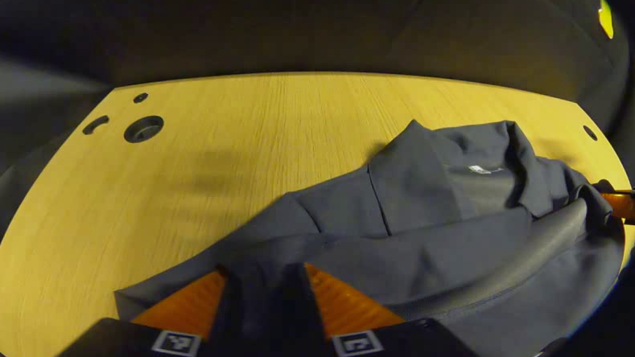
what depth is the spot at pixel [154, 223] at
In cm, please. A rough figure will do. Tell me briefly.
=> Close to 17 centimeters.
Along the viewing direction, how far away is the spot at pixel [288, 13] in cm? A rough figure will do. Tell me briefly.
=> Estimated at 24 centimeters.
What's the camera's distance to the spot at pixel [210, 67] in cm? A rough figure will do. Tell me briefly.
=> 30 centimeters from the camera.
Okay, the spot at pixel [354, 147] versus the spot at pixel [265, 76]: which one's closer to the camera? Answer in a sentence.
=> The spot at pixel [354, 147] is nearer the lens.
